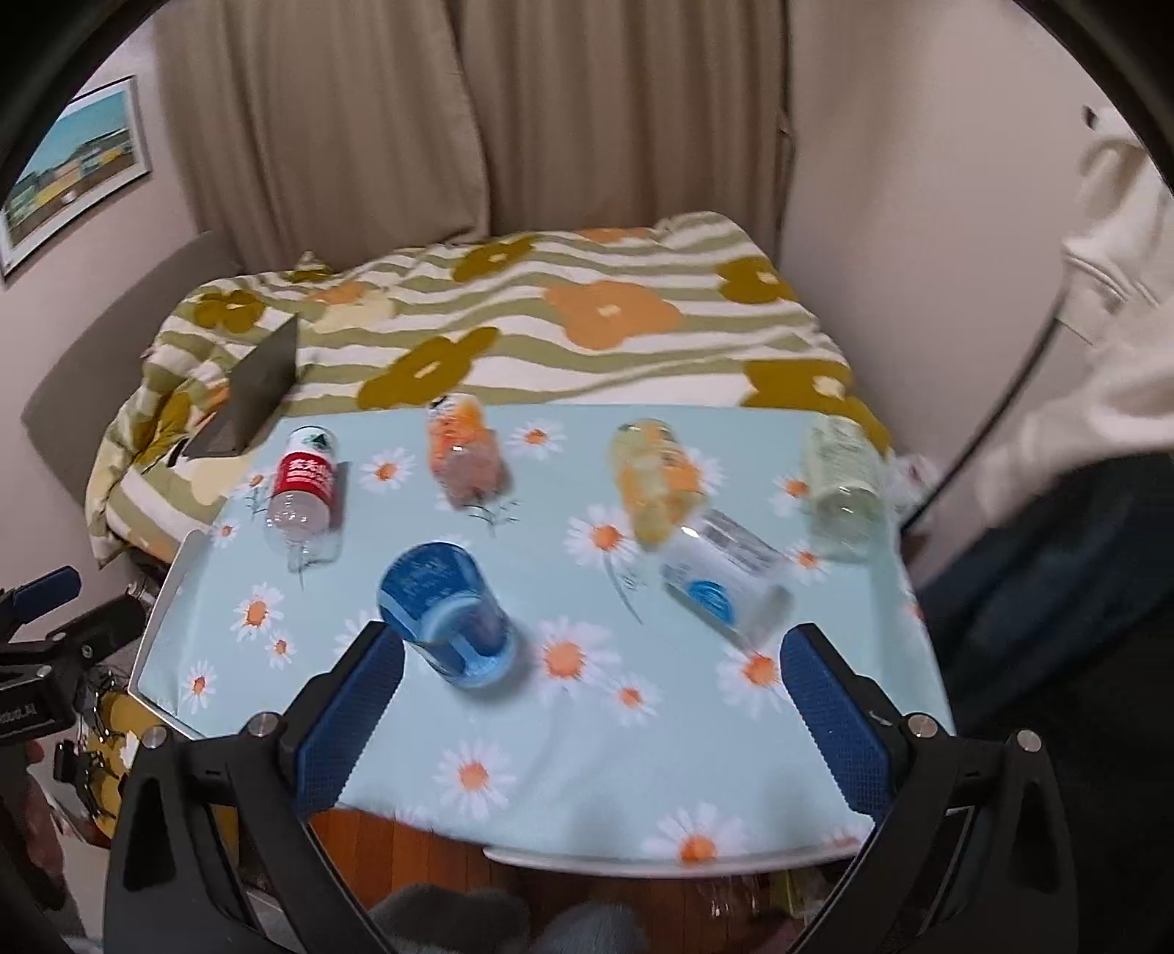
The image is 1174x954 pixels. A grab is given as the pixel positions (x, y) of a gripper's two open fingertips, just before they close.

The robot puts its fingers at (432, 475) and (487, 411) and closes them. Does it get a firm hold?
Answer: No

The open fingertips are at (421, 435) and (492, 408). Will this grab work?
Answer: Yes

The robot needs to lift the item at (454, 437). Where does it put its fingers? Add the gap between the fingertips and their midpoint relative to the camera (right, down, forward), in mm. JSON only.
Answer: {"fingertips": [[422, 461], [500, 432]], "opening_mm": 75, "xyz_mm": [-114, -48, 389]}

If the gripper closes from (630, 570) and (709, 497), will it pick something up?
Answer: No

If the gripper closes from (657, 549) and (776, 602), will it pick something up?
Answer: Yes

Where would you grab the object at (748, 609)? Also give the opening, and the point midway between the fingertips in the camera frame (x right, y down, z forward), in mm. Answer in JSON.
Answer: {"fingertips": [[659, 546], [779, 589]], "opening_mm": 90, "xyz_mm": [89, 47, 297]}

